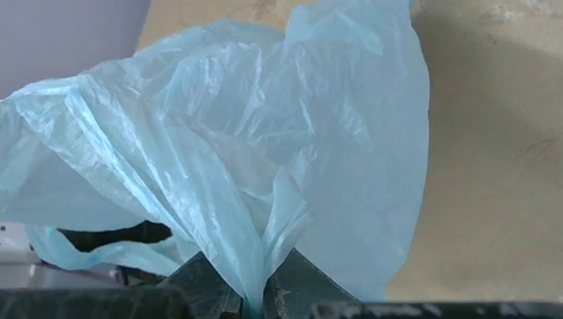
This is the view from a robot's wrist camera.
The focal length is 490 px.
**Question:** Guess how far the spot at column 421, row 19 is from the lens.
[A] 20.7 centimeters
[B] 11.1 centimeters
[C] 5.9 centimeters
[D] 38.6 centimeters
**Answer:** D

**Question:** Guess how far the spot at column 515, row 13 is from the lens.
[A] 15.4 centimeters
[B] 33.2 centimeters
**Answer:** B

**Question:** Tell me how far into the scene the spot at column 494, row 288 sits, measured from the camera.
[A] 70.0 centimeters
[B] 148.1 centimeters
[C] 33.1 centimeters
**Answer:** C

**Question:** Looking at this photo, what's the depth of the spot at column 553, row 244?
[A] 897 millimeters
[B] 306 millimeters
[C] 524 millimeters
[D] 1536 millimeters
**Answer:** B

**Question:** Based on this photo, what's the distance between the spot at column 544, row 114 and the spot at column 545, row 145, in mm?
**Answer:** 20 millimeters

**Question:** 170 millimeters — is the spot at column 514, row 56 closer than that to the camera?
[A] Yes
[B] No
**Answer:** B

